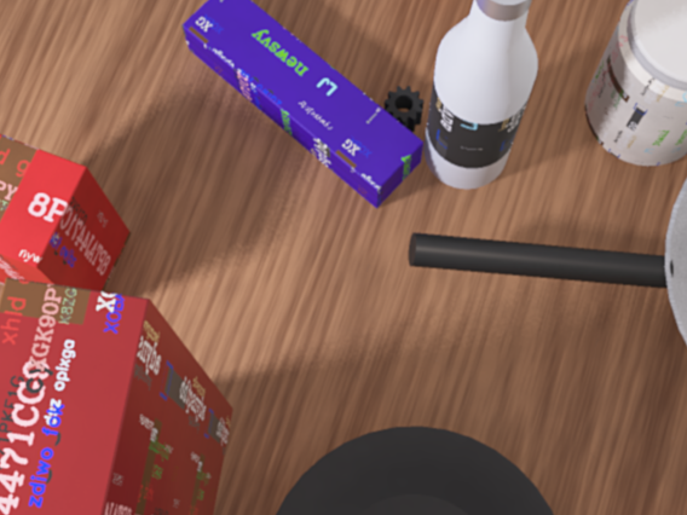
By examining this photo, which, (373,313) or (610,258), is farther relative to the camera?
(373,313)

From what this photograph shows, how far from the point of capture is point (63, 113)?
0.787 m

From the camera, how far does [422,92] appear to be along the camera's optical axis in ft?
2.584

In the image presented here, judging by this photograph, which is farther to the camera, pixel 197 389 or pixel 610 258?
pixel 610 258

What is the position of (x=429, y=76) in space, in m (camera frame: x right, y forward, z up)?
(0.063, 0.791, 0.132)

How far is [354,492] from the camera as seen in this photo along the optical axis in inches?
27.51

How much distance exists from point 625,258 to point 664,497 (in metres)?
0.158

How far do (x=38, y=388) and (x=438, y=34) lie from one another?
0.471m

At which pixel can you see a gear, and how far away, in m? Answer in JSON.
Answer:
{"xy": [406, 103], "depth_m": 0.774}

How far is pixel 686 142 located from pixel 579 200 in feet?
0.270

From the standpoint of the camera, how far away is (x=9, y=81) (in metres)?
0.795

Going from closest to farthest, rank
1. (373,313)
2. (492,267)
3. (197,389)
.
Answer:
(197,389)
(492,267)
(373,313)

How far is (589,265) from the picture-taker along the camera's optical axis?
69.3 centimetres

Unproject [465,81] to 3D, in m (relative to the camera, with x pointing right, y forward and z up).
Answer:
(0.070, 0.623, 0.101)

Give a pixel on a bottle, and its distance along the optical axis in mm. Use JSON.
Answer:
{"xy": [483, 80], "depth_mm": 616}

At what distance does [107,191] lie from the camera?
770 millimetres

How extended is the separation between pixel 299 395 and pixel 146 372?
0.281 meters

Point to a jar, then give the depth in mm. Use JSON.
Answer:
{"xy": [670, 65], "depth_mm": 645}

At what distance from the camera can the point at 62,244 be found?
645 mm

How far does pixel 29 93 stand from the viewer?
31.19 inches

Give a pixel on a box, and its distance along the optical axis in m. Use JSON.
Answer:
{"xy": [302, 94], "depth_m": 0.746}
